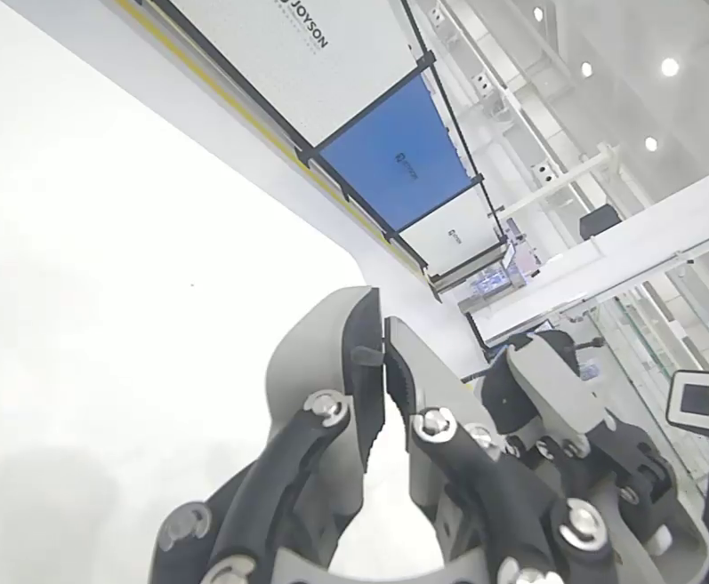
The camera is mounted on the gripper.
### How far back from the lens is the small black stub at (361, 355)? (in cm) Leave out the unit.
10.9

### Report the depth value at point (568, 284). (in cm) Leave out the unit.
300.2

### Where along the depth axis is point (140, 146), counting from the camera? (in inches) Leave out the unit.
13.8

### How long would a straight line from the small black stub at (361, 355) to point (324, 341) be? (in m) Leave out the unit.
0.011

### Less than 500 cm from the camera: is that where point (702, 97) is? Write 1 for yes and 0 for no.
1

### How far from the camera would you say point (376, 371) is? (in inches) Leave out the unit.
4.6

